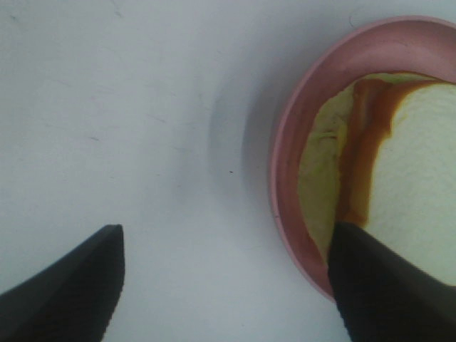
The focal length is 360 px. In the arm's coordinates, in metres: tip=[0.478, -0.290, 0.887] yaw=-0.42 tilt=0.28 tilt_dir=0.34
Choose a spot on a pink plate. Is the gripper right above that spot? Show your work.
Pink plate: at (285, 178)
Going straight down, the gripper lands at: (184, 169)
Gap right in the image ≈ 0.068 m
Gap up in the image ≈ -0.006 m
Image right, in the arm's axes = (cos(yaw), sin(yaw)) = (cos(-0.42), sin(-0.42)) = (0.913, -0.408)
Image up, in the arm's axes = (-sin(yaw), cos(yaw)) = (0.408, 0.913)
Move = gap right × image right + gap up × image up = 0.068 × (0.913, -0.408) + (-0.006) × (0.408, 0.913) = (0.060, -0.033) m
New position = tip + move = (0.478, -0.290) + (0.060, -0.033) = (0.538, -0.323) m
Distance to move = √(0.060² + (-0.033)²) = 0.068 m
Lined up (within 0.02 m)? 0.068 ≥ 0.02, so no
